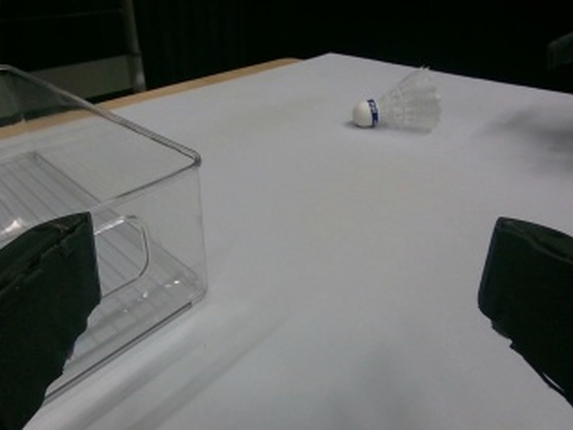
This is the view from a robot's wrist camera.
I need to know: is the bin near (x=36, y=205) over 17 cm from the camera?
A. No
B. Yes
B.
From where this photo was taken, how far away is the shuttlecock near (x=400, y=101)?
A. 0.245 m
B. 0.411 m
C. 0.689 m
B.
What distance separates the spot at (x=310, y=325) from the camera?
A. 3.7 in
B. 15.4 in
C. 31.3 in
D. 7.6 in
D.
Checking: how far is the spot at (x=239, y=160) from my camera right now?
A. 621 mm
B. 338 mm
B.
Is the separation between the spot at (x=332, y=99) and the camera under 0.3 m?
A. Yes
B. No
B.
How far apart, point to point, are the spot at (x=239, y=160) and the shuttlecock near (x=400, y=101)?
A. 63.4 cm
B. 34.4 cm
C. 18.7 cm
C.
